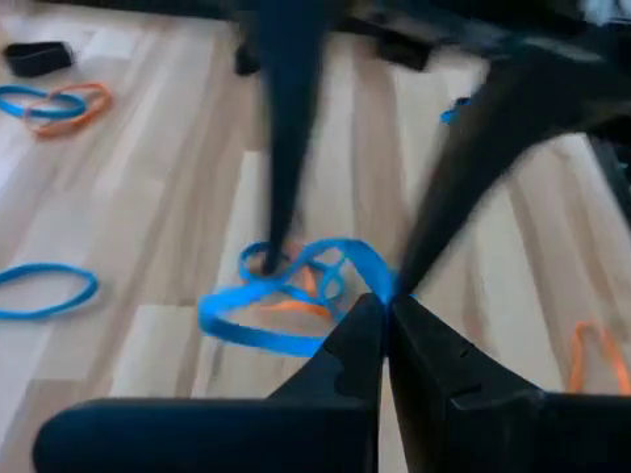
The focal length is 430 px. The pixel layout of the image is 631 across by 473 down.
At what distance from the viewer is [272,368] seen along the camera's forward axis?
0.251m

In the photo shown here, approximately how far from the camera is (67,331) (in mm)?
260

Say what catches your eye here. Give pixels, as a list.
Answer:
- blue rubber band [299,302]

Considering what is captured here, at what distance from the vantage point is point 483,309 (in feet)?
0.912

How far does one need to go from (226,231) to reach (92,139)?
147 mm

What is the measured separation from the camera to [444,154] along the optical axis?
121 mm

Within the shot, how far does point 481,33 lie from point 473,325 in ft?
0.664

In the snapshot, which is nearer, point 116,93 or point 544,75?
point 544,75

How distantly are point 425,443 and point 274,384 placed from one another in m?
0.189

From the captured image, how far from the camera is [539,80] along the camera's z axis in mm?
97

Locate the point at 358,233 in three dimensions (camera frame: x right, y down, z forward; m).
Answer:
(0.032, -0.002, 0.312)

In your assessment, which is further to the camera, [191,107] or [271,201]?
[191,107]

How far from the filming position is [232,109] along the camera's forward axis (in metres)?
0.387

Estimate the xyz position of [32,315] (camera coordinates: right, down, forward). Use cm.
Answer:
(-16.8, 4.7, 26.4)

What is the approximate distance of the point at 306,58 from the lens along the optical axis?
104 millimetres

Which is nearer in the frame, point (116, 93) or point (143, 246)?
point (143, 246)

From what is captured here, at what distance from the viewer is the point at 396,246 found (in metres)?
0.306

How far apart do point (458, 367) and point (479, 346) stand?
21.9 cm
